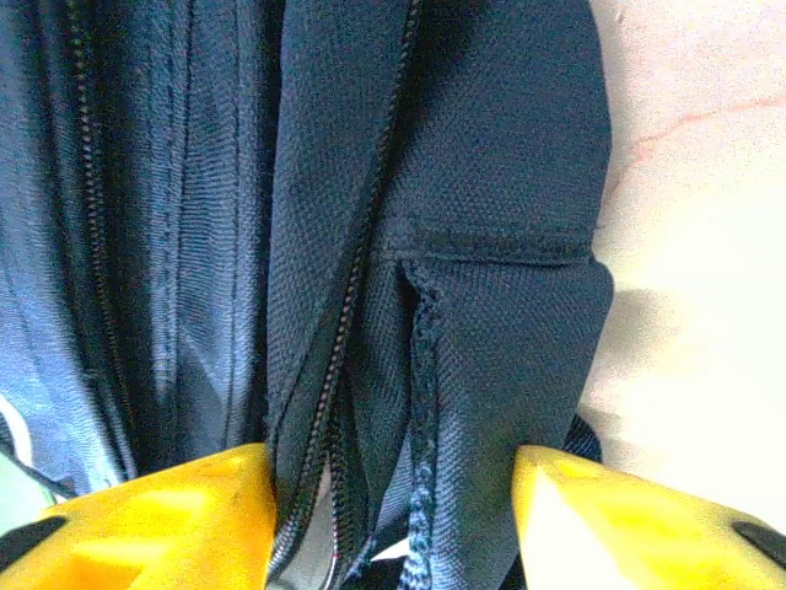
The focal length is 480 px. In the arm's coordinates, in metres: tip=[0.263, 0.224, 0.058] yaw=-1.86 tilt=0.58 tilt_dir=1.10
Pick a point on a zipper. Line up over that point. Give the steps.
Zipper: at (321, 449)
Going straight down, the gripper lands at: (397, 467)
Offset right in the picture ~ -0.009 m
Offset up in the picture ~ 0.009 m
Picture right, in the arm's axes = (cos(yaw), sin(yaw)) = (cos(-1.86), sin(-1.86)) = (-0.285, -0.958)
Picture up, in the arm's axes = (-sin(yaw), cos(yaw)) = (0.958, -0.285)
Move = offset right * picture right + offset up * picture up = -0.009 * (-0.285, -0.958) + 0.009 * (0.958, -0.285) = (0.011, 0.006) m
New position = tip + move = (0.263, 0.224) + (0.011, 0.006) = (0.274, 0.230) m
Length of the move = sqrt(0.011**2 + 0.006**2) = 0.013 m
Lined up to begin with (within 0.02 m)? 0.013 < 0.02, so yes
